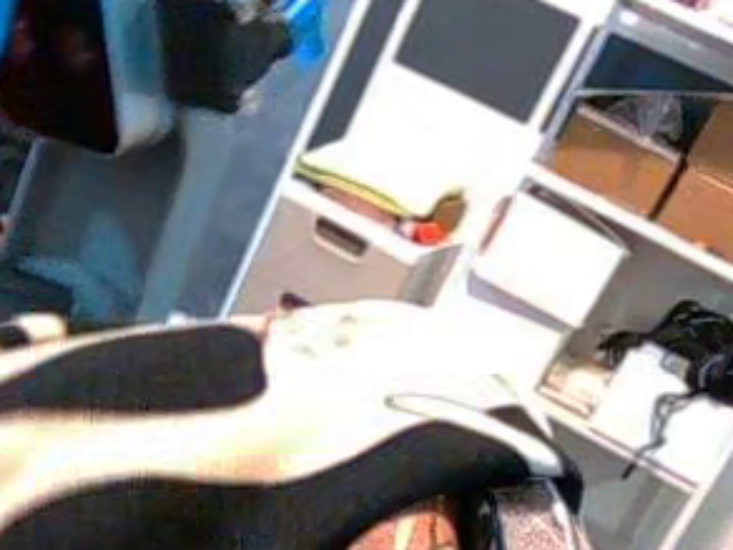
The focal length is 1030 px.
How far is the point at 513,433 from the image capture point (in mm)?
84

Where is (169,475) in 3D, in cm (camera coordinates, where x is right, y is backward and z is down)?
(-1.5, -7.7, 1.5)

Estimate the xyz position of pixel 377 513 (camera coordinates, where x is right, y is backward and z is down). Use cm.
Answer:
(0.1, -7.5, 1.8)

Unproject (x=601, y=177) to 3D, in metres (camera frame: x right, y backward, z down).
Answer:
(0.363, -1.569, -0.152)

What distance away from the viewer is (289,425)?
0.082m

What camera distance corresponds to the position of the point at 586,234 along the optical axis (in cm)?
158.1

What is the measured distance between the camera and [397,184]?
5.354 feet

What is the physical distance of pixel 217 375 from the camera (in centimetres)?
8.9

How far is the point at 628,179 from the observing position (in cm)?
155.5

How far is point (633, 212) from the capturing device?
5.090ft

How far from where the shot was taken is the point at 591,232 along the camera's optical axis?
1580 mm

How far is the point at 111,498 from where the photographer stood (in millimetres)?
75
